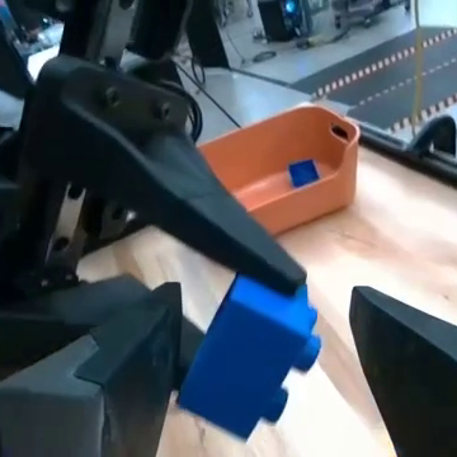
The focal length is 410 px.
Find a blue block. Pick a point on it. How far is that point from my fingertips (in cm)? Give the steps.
Where the fingertips would meet: at (272, 302), depth ≈ 10.9 cm
Blue block: at (260, 342), depth ≈ 8.9 cm
Forward = object depth - fingertip depth = 8.9 - 10.9 = -2.0 cm
Right of the fingertips ≈ -0.4 cm
Down from the fingertips ≈ 0.5 cm
Straight-line distance = √(forward² + right² + down²) = √((-2.0)² + (-0.4)² + 0.5²) = 2.1 cm
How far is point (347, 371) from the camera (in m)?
0.295
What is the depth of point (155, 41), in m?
0.148
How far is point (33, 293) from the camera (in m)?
0.134
